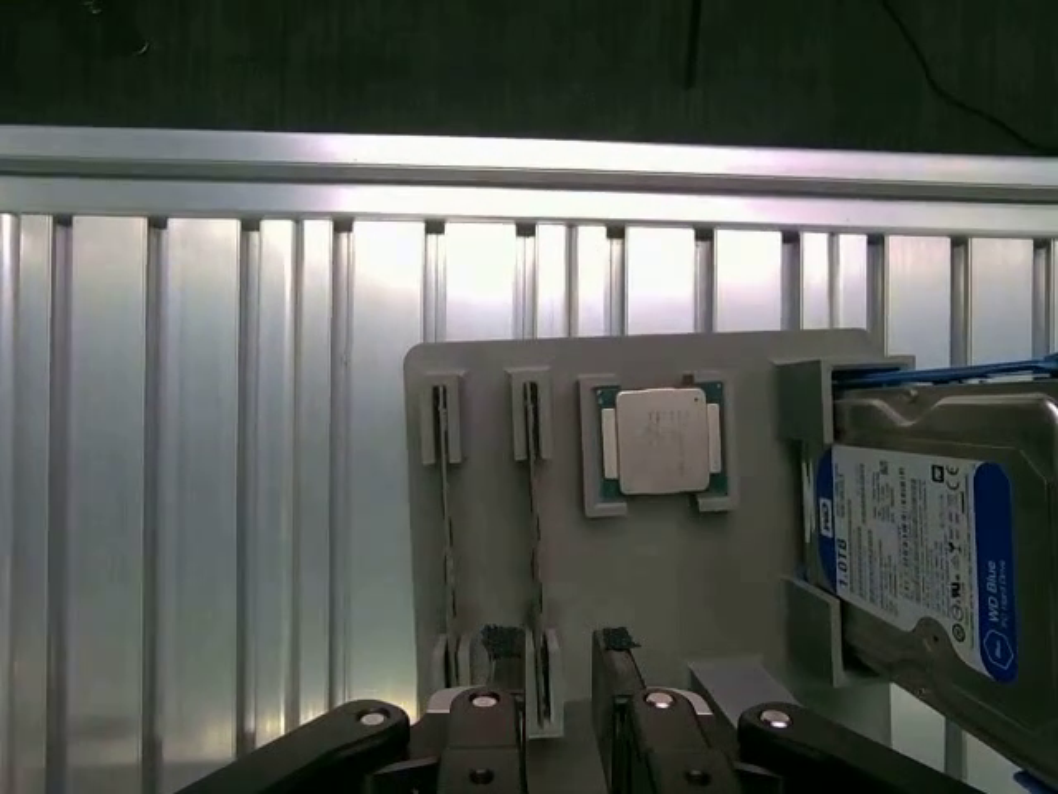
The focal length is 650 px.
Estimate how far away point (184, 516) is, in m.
0.279
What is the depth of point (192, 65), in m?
1.109
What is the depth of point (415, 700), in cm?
28.0
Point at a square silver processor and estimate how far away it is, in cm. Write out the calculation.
Pixel: (663, 422)
Endpoints: (661, 388), (664, 493)
Apparent span = sqrt((664 - 661)^2 + (493 - 388)^2) = 105 px
Physical span ≈ 4.3 cm
Distance from the camera = focal length * physical span / apparent span = 650 * 4.3 / 105 = 26.6 cm
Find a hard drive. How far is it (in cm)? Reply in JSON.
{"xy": [931, 516], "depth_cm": 19.6}
